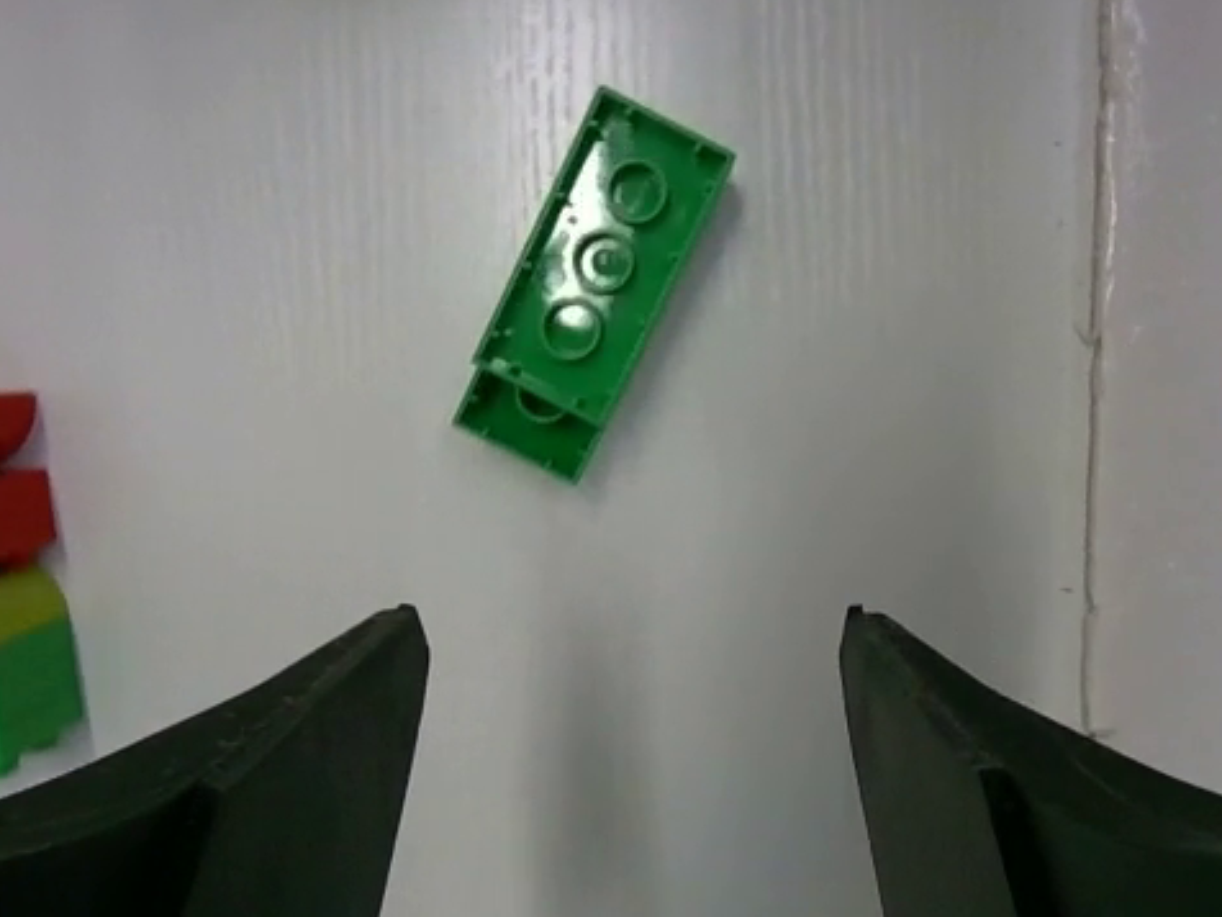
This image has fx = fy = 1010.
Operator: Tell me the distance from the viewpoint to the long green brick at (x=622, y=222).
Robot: 8.4 in.
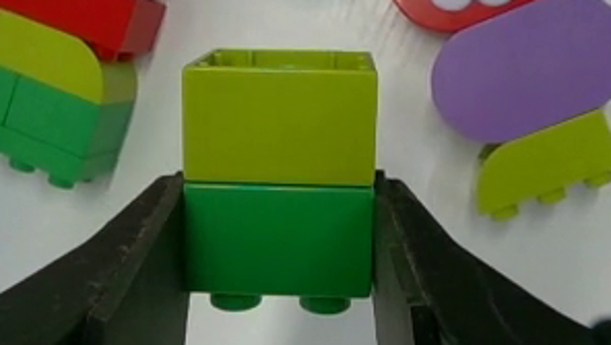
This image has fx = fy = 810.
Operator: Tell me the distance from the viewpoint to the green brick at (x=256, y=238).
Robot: 5.3 in.
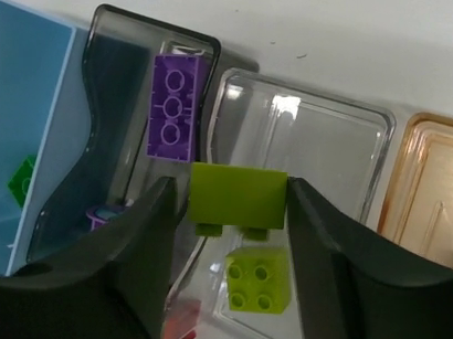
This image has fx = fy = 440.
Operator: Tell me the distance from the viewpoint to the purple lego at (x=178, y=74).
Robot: 10.3 in.
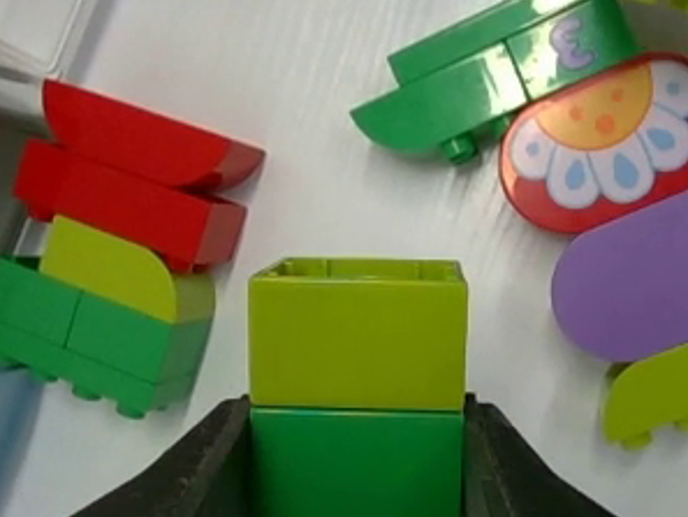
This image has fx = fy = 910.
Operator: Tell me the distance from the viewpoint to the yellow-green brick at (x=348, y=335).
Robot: 5.2 in.
